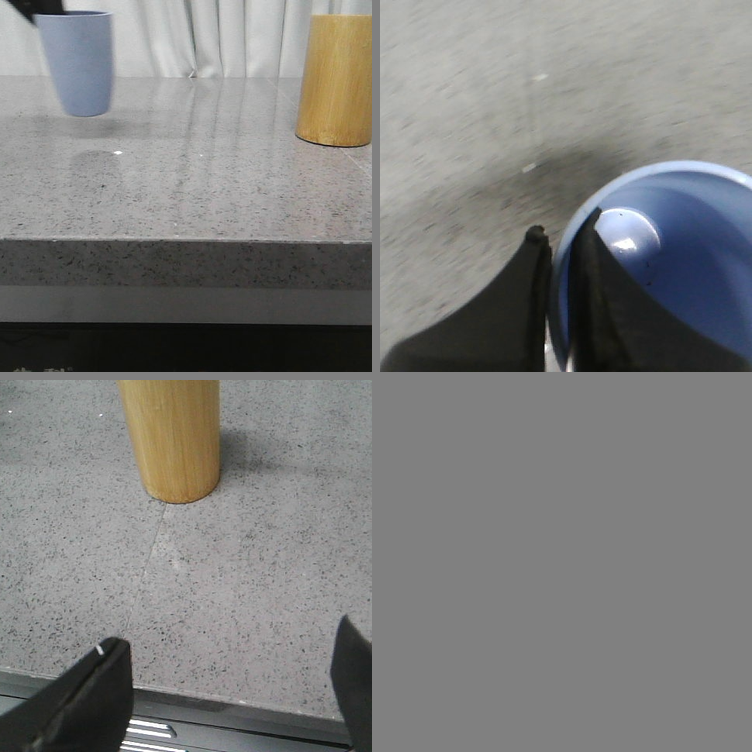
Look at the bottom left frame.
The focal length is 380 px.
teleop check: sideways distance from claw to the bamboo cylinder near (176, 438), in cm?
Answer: 4.1cm to the left, more or less.
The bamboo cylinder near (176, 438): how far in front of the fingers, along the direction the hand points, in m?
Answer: Still 0.221m.
